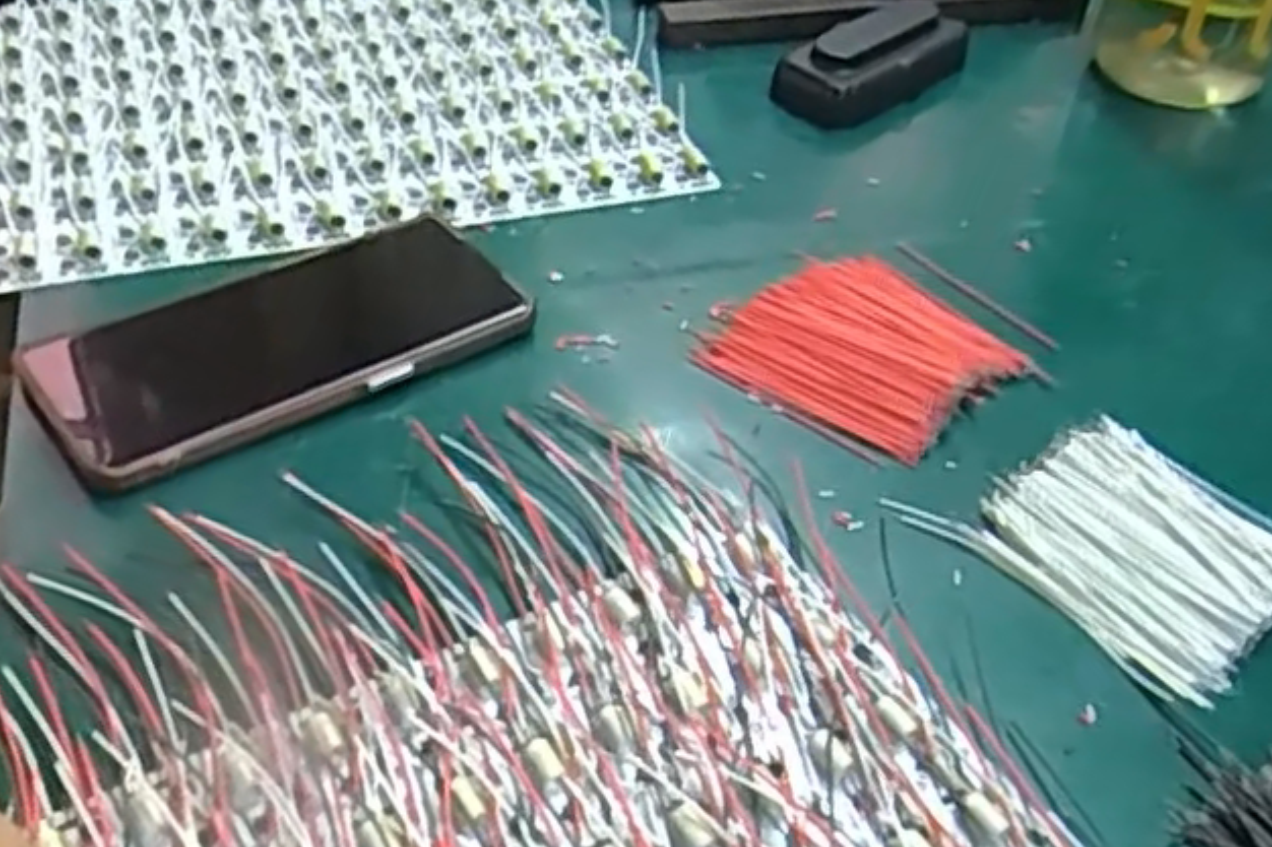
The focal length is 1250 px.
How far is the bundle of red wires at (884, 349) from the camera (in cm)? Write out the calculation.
Endpoints: (696, 349), (1031, 371)
Actual size ≈ 12.3 cm
Size in pixels = √((1031 - 696)² + (371 - 349)²) = 336 px
Distance from the camera = focal length × actual size / size in pixels = 1250 × 12.3 / 336 = 45.8 cm
